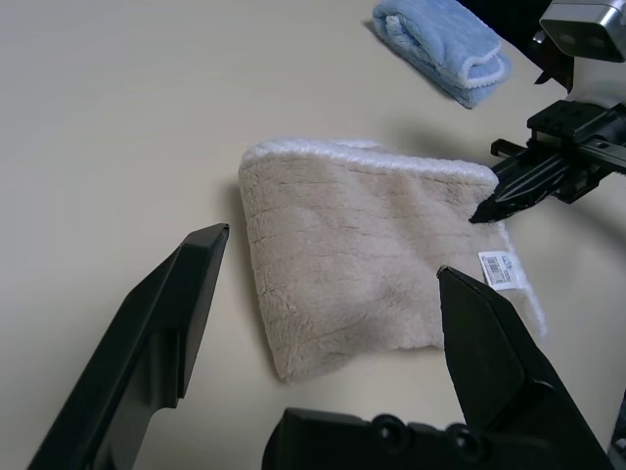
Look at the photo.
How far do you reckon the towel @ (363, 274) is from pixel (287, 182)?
about 0.063 metres

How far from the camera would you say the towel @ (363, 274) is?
about 0.202 metres

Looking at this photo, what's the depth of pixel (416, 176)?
about 0.234 metres

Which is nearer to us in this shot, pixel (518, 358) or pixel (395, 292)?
pixel (518, 358)

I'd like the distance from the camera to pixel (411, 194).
about 0.232 metres

